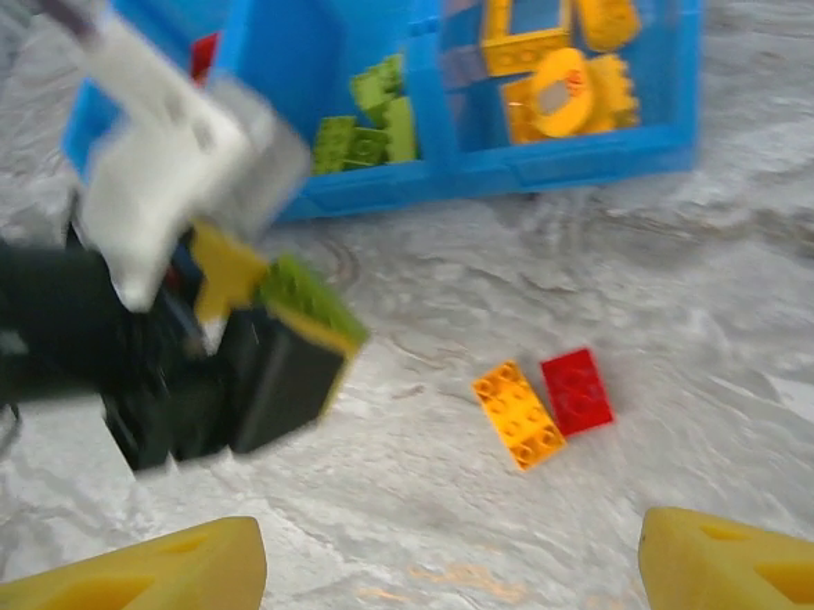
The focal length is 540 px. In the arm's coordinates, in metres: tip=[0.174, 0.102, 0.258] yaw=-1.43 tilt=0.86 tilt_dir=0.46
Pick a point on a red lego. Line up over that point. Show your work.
Red lego: at (579, 404)
Spot straight below the gripper: (595, 532)
Error right in the picture ~ 0.000 m
Error up in the picture ~ 0.071 m
Picture right, in the arm's axes = (cos(yaw), sin(yaw)) = (cos(-1.43), sin(-1.43)) = (0.140, -0.990)
Picture up, in the arm's axes = (-sin(yaw), cos(yaw)) = (0.990, 0.140)
Move = error right * picture right + error up * picture up = 0.000 * (0.140, -0.990) + 0.071 * (0.990, 0.140) = (0.070, 0.010) m
Target = tip + move = (0.174, 0.102) + (0.070, 0.010) = (0.244, 0.112) m
Length of the move = sqrt(0.070**2 + 0.010**2) = 0.071 m
Lined up already (within 0.02 m)? 0.071 >= 0.02, so no
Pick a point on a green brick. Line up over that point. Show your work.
Green brick: at (337, 130)
Spot straight below the gripper: (595, 532)
Error right in the picture ~ -0.171 m
Error up in the picture ~ 0.316 m
Picture right, in the arm's axes = (cos(yaw), sin(yaw)) = (cos(-1.43), sin(-1.43)) = (0.140, -0.990)
Picture up, in the arm's axes = (-sin(yaw), cos(yaw)) = (0.990, 0.140)
Move = error right * picture right + error up * picture up = -0.171 * (0.140, -0.990) + 0.316 * (0.990, 0.140) = (0.289, 0.214) m
Target = tip + move = (0.174, 0.102) + (0.289, 0.214) = (0.463, 0.316) m
Length of the move = sqrt(0.289**2 + 0.214**2) = 0.360 m
Lined up already (within 0.02 m)? 0.360 >= 0.02, so no
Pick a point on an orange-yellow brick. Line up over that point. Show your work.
Orange-yellow brick: at (515, 411)
Spot straight below the gripper: (595, 532)
Error right in the picture ~ -0.039 m
Error up in the picture ~ 0.070 m
Picture right, in the arm's axes = (cos(yaw), sin(yaw)) = (cos(-1.43), sin(-1.43)) = (0.140, -0.990)
Picture up, in the arm's axes = (-sin(yaw), cos(yaw)) = (0.990, 0.140)
Move = error right * picture right + error up * picture up = -0.039 * (0.140, -0.990) + 0.070 * (0.990, 0.140) = (0.064, 0.048) m
Target = tip + move = (0.174, 0.102) + (0.064, 0.048) = (0.238, 0.150) m
Length of the move = sqrt(0.064**2 + 0.048**2) = 0.080 m
Lined up already (within 0.02 m)? 0.080 >= 0.02, so no
